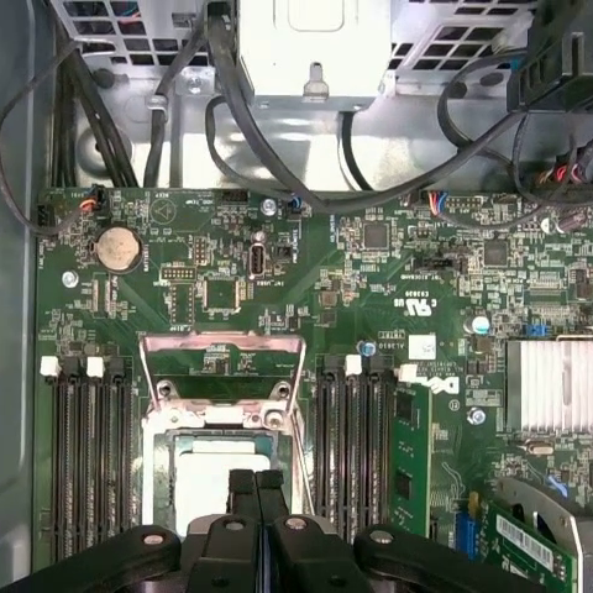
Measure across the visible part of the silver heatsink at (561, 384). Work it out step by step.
Real size ~ 4.2 cm
Edges: (561, 341), (561, 431)
Apparent size = 431 - 341 = 90 px
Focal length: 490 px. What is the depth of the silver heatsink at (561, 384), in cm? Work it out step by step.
Depth = focal length * real size / apparent size = 490 * 4.2 / 90 = 22.9 cm
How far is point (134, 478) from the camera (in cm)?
23.0
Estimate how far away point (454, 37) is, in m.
0.213
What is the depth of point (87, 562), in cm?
9.5
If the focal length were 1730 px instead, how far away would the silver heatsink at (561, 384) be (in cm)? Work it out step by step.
Depth = focal length * real size / apparent size = 1730 * 4.2 / 90 = 80.7 cm
